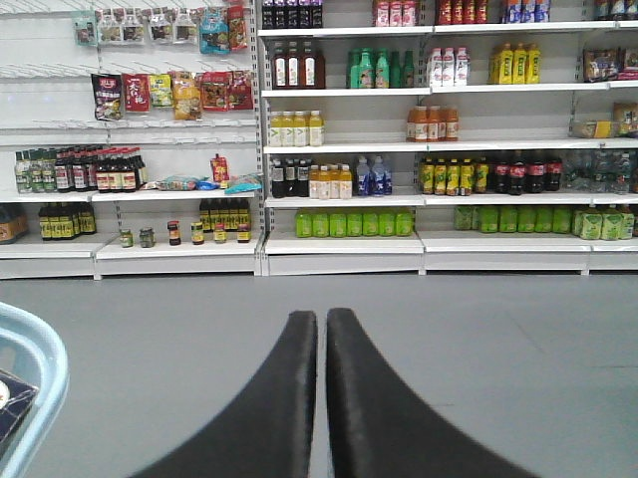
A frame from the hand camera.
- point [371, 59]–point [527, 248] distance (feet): 4.3
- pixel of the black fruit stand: not in this picture
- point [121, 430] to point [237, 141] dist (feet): 5.8
